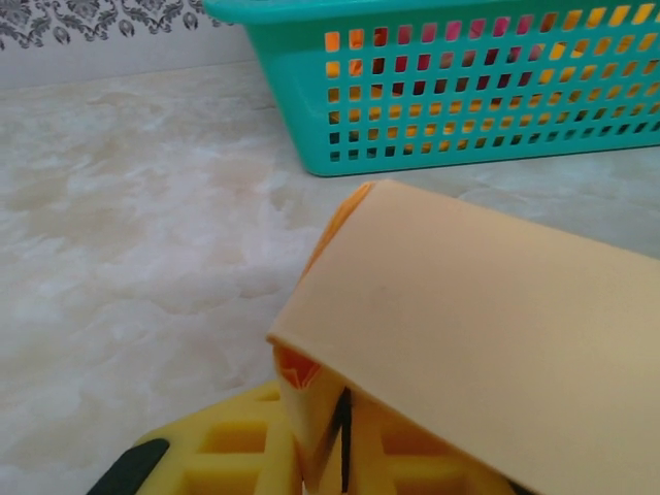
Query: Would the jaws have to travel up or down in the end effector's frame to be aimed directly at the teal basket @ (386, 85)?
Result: up
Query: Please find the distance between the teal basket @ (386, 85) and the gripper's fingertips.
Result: 15.6cm
